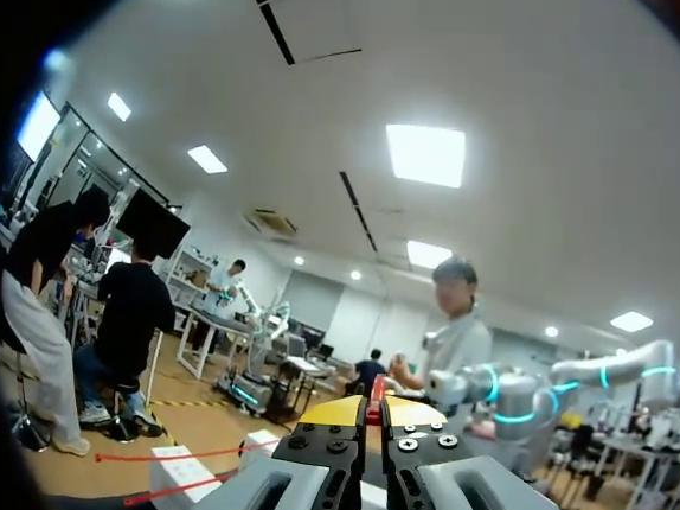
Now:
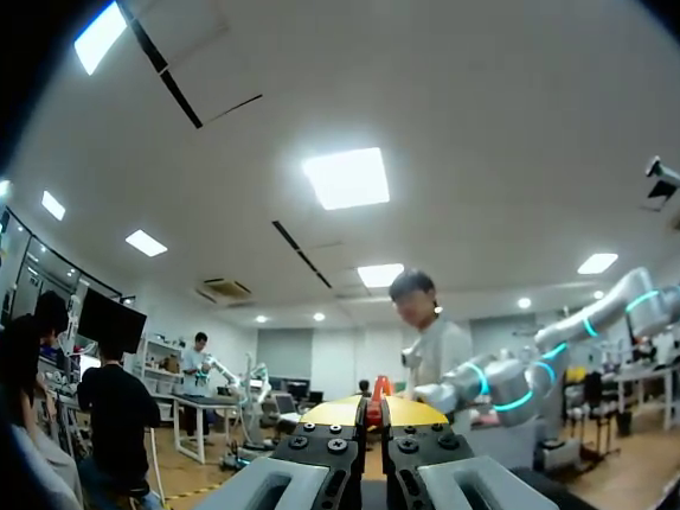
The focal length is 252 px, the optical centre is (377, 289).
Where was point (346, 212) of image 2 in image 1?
[414, 185]
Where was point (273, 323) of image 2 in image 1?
[309, 268]
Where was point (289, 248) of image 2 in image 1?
[348, 202]
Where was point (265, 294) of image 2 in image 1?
[311, 238]
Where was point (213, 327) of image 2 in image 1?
[251, 256]
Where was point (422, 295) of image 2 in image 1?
[464, 286]
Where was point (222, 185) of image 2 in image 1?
[299, 124]
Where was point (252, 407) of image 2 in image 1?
[264, 340]
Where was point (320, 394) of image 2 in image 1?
[331, 349]
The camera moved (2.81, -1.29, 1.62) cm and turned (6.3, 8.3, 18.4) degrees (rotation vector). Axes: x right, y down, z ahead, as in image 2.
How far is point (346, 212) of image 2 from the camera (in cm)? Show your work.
In image 1: (414, 185)
Lens distortion: too large to triangulate
Depth by eye ≈ 229.5 cm
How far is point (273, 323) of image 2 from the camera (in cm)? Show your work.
In image 1: (309, 268)
Lens distortion: too large to triangulate
Depth by eye ≈ 519.6 cm
